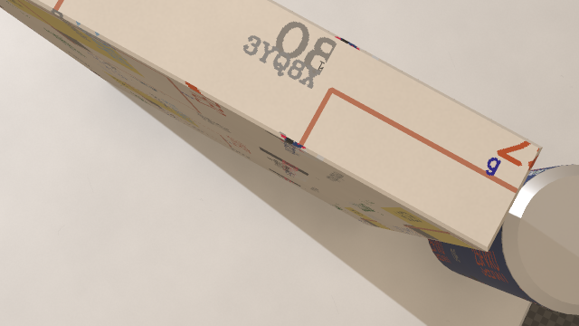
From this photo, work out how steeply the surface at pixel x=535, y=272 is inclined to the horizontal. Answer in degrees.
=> 0 deg
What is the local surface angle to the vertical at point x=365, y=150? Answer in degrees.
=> 90 deg
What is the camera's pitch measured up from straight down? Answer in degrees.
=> 4 deg
